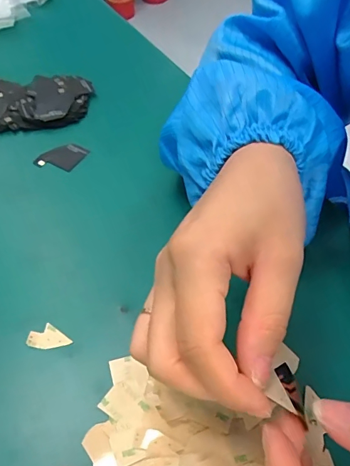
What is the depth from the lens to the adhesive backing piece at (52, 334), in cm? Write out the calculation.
Edge pixels: (26, 345), (67, 336)
Actual size across the line of sight ≈ 2.6 cm
Size in the image = √((67 − 26)² + (345 − 336)²) = 42 px
Focal length ≈ 420 px
Depth = focal length × actual size ÷ size in the image = 420 × 2.6 ÷ 42 = 26.0 cm
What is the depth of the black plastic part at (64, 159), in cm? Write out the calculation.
Edge pixels: (33, 163), (89, 151)
Actual size across the line of sight ≈ 4.7 cm
Size in the image = √((89 − 33)² + (163 − 151)²) = 57 px
Depth = focal length × actual size ÷ size in the image = 420 × 4.7 ÷ 57 = 34.6 cm
